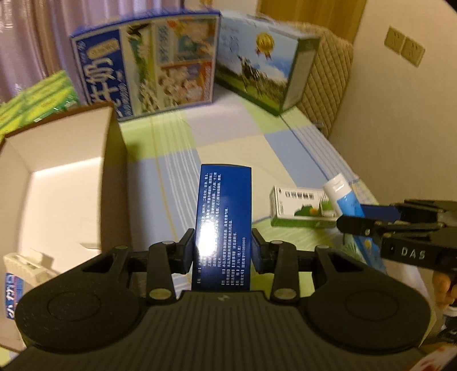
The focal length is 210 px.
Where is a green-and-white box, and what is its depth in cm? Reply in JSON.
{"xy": [292, 206], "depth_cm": 30.9}
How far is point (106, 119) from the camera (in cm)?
30.6
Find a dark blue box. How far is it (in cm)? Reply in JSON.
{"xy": [222, 226], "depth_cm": 13.9}
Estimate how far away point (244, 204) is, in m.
0.146
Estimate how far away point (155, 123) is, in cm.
43.6
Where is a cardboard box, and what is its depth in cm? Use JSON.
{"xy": [64, 204], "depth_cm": 29.7}
